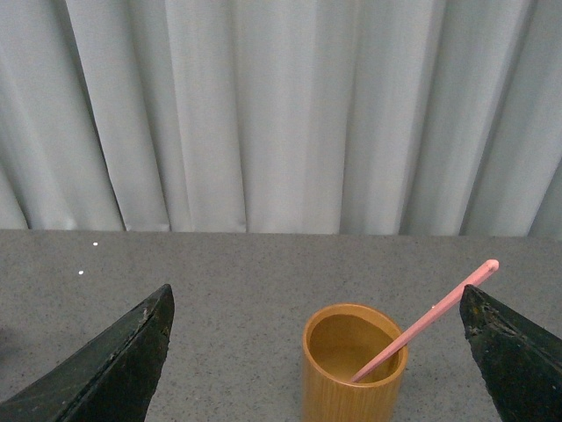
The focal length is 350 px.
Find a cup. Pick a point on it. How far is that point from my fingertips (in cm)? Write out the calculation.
Where the fingertips would meet: at (308, 294), depth ≈ 10.0 cm
Cup: at (344, 334), depth ≈ 32.2 cm
Ahead = object depth - fingertip depth = 32.2 - 10.0 = 22.2 cm
Right of the fingertips ≈ 5.0 cm
Down from the fingertips ≈ 8.7 cm
Straight-line distance = sqrt(ahead^2 + right^2 + down^2) = sqrt(22.2^2 + 5.0^2 + 8.7^2) = 24.4 cm
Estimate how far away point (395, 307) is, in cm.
47.9
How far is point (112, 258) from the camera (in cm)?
56.8
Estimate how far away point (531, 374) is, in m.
0.075
